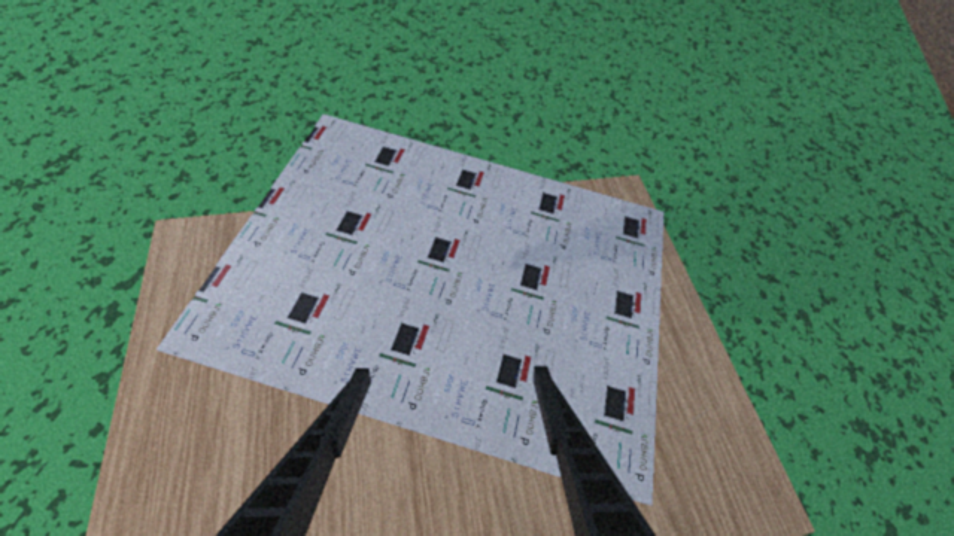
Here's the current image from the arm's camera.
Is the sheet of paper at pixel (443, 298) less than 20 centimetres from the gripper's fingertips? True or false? True.
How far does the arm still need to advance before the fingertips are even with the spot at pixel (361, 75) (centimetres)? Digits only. 24.9
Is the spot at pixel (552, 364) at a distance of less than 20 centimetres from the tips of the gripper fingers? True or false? True.
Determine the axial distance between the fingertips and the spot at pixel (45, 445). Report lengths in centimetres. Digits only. 1.7
